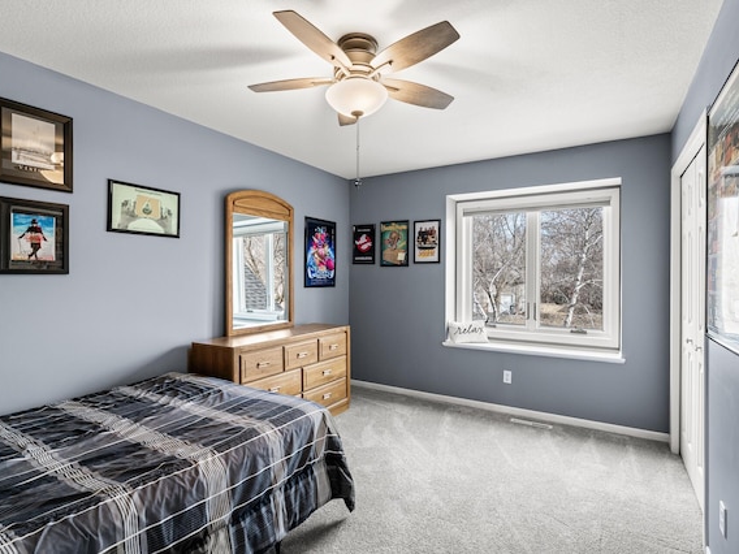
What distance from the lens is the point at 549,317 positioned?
4.14 metres

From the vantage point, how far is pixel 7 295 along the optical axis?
7.33ft

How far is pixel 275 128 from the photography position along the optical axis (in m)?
3.30

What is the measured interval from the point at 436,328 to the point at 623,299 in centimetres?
174

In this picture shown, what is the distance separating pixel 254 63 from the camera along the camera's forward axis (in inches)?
90.7

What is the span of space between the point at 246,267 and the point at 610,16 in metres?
3.02

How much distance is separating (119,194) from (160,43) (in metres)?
1.08

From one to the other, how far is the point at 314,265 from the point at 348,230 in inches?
30.9

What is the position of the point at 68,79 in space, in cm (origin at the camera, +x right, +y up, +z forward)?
(-182, 119, 248)

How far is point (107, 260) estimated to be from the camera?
2.68 meters

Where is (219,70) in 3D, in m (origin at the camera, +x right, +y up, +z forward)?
(-0.88, 1.20, 2.40)

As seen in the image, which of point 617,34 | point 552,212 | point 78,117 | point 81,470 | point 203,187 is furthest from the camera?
point 552,212

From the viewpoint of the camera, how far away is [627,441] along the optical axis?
333 centimetres

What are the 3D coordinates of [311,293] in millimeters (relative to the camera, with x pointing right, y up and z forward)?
(-629, -177, 4467)

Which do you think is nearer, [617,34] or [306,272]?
[617,34]

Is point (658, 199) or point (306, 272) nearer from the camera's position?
point (658, 199)

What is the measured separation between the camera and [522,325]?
14.1ft

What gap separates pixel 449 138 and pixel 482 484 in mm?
2656

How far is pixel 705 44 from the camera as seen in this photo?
2.08 metres

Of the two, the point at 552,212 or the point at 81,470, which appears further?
the point at 552,212

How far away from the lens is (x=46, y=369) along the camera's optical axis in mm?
2388

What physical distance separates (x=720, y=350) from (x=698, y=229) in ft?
3.85

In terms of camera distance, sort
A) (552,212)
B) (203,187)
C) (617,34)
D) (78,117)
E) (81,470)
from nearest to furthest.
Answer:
(81,470) → (617,34) → (78,117) → (203,187) → (552,212)
